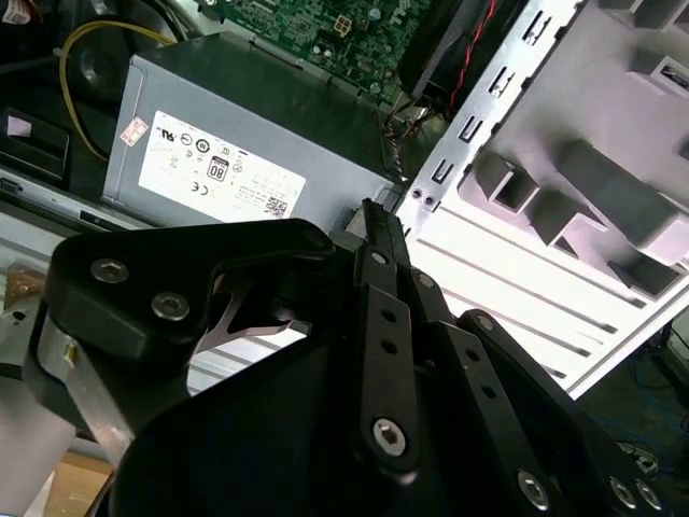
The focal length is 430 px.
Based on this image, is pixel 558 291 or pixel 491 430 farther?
pixel 558 291

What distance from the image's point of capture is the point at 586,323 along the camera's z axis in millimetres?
457

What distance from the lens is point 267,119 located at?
20.0 centimetres

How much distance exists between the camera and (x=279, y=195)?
0.219m

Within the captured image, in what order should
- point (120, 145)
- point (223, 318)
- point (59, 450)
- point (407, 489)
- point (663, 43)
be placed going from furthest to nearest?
point (59, 450)
point (663, 43)
point (120, 145)
point (223, 318)
point (407, 489)

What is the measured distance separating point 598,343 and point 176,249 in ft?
1.665

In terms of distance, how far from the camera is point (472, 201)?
1.258 ft

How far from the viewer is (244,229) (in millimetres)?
105

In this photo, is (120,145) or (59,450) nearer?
(120,145)

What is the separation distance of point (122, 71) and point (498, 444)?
37.5 centimetres

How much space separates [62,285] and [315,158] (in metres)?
0.152

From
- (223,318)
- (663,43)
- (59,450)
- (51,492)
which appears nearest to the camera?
(223,318)

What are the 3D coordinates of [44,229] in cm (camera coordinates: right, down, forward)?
(-15.6, -1.4, 22.0)

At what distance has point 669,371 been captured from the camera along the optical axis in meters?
1.064

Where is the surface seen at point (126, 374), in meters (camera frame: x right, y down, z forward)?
(-0.037, 0.020, 0.072)

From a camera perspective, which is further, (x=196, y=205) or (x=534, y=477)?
(x=196, y=205)

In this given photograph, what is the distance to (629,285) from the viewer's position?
377 millimetres

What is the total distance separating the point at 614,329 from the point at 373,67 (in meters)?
0.379

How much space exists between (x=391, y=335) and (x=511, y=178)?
314 millimetres

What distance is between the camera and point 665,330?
112.8cm

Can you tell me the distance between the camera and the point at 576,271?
42.3 centimetres

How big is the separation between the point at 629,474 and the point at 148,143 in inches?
8.64

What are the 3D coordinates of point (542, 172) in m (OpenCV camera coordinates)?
(0.171, -0.071, 0.364)
